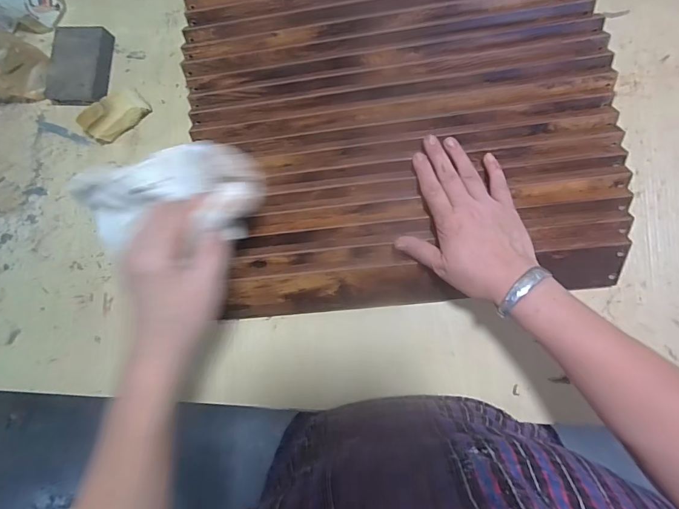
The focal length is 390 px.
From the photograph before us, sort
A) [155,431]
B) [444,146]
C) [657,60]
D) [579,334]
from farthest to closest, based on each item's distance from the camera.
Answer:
1. [657,60]
2. [444,146]
3. [579,334]
4. [155,431]

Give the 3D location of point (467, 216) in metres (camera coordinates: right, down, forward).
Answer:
(0.123, -0.037, 0.376)

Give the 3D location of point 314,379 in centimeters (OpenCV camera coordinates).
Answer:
(-3.0, 14.2, 47.0)

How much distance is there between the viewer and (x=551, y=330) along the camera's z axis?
0.335m

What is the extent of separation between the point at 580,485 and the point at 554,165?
298 mm

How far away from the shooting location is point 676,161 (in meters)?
0.438

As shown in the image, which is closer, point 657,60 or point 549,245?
point 549,245

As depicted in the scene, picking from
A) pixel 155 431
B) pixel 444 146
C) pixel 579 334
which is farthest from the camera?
pixel 444 146

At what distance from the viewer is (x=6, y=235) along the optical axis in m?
0.510

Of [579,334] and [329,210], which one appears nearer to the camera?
[579,334]

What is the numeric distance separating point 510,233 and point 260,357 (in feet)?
1.005

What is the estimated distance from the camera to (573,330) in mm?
327

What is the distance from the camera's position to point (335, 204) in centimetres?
42.2

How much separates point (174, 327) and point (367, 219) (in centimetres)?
22.0

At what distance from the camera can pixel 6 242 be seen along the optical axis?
0.510 meters

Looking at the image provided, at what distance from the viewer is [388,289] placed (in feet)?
1.425

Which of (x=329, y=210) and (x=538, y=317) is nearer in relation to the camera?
(x=538, y=317)

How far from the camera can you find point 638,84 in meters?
0.444

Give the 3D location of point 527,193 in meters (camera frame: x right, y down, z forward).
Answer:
(0.194, -0.064, 0.404)

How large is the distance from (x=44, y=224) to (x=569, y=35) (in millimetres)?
670

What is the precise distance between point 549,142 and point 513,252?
0.136 metres

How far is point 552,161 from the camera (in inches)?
15.89

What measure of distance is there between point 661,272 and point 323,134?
399 mm
